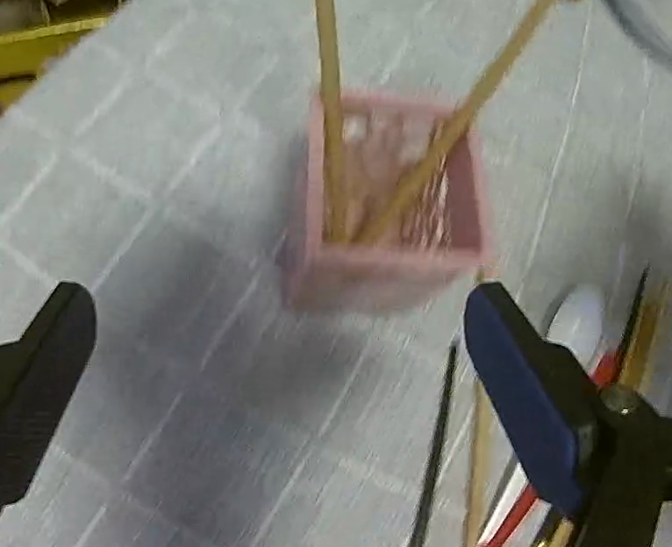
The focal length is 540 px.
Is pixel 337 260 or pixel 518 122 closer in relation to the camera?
pixel 337 260

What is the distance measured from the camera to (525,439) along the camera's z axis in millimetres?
89

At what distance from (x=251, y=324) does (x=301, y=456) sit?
0.074 metres

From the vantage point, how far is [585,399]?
0.080m

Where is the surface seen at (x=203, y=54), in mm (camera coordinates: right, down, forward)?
(-87, -143, 329)

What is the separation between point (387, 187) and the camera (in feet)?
0.920

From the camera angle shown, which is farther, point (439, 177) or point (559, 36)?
point (559, 36)

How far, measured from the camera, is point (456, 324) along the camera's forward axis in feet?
1.002

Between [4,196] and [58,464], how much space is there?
0.156m

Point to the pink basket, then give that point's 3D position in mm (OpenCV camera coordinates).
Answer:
[390,272], at (22, 0, 222)

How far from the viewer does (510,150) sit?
355 millimetres

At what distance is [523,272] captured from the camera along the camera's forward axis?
325mm

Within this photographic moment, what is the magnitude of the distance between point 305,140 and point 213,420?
0.174 meters

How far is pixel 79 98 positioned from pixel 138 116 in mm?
43

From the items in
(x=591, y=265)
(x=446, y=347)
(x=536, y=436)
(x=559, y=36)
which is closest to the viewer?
(x=536, y=436)

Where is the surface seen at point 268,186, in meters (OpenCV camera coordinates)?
(-0.039, -0.050, 0.308)

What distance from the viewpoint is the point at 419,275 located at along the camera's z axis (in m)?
0.227

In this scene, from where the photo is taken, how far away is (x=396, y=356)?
292mm
